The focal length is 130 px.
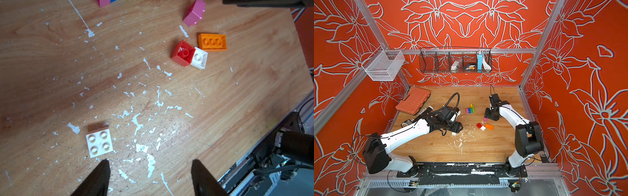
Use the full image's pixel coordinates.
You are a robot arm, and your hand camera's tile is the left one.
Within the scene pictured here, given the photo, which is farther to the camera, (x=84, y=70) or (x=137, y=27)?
(x=137, y=27)

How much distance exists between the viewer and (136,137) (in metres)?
0.217

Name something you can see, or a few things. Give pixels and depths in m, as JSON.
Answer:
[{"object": "white brick", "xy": [99, 144], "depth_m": 0.177}]

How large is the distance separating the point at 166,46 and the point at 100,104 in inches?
6.09

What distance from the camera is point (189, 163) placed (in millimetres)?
255

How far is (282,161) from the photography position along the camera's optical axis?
349 millimetres

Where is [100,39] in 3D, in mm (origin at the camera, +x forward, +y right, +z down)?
(197, -91, -89)

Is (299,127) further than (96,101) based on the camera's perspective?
Yes

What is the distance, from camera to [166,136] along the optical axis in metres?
0.238

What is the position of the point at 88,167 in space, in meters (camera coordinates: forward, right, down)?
(0.190, -0.106, 0.099)

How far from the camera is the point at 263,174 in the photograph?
12.45 inches

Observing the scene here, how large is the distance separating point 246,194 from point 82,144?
0.366 metres

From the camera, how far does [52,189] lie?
0.568 ft

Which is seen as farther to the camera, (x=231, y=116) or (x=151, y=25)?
(x=231, y=116)

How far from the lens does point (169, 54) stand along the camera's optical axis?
0.241m

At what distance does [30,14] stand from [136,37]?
0.153 meters

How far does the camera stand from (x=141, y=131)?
8.66 inches

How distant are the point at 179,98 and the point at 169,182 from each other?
0.483ft
